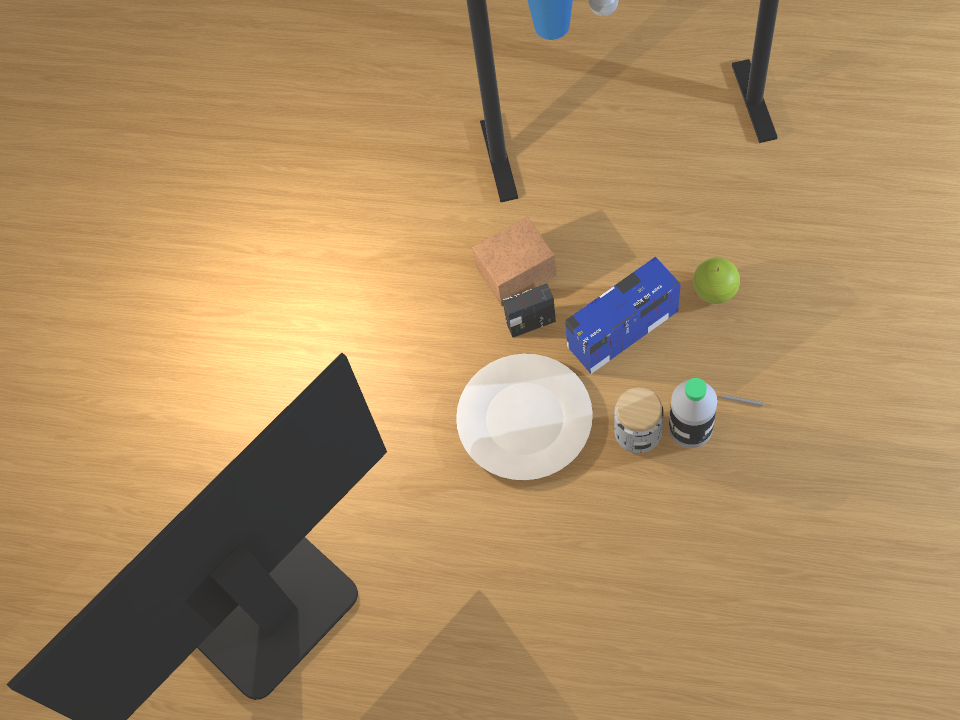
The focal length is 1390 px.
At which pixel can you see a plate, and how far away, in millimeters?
[524, 416], 2109 millimeters

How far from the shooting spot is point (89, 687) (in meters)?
1.697

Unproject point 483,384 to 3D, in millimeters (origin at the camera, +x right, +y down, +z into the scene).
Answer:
(5, 38, 2129)

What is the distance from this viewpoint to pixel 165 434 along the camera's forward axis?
7.070 ft

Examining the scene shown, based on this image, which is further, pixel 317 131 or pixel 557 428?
pixel 317 131

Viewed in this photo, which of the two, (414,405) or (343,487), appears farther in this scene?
(414,405)

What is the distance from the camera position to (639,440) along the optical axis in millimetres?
2019

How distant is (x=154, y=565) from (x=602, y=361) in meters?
0.789

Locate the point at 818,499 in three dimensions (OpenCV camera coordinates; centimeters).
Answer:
(49.2, 20.3, 201.9)

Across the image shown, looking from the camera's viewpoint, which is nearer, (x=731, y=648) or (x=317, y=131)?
(x=731, y=648)

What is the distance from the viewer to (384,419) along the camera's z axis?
2.132m

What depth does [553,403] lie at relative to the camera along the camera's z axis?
83.22 inches

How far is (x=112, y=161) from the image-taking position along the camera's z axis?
7.794 ft

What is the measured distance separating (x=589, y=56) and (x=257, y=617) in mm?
1106

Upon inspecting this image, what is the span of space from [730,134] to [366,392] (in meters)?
0.736

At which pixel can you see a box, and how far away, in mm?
(623, 315), 2063 mm

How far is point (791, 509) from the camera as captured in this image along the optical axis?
2016 mm

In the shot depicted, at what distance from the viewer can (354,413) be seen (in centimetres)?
180.0

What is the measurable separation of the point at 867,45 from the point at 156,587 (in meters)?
1.472
